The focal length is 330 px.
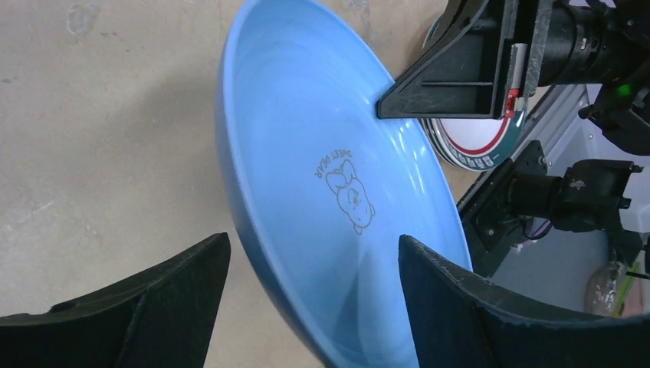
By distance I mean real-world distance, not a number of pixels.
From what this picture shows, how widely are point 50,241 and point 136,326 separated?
205mm

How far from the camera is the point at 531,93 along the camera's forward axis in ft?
0.743

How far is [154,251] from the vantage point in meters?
0.256

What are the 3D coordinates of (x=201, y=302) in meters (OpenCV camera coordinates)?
(-0.044, 0.040, 0.113)

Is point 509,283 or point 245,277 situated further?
point 509,283

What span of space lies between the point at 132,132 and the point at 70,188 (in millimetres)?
55

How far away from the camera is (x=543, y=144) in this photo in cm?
56.3

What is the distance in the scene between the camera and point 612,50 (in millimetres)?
235

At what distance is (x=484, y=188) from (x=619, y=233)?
15.8 centimetres

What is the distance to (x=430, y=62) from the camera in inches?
8.85

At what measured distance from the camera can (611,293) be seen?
2.506ft

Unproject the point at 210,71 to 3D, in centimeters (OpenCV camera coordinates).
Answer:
(-9.5, -9.1, 26.4)

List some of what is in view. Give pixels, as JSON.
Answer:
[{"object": "blue plate", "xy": [306, 176]}]

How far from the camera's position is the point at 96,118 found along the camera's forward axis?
8.94 inches

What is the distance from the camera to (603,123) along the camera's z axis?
264 millimetres

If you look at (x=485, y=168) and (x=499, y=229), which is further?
(x=499, y=229)

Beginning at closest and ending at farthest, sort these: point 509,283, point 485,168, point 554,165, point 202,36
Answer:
point 202,36, point 485,168, point 509,283, point 554,165

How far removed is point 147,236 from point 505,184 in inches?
18.45
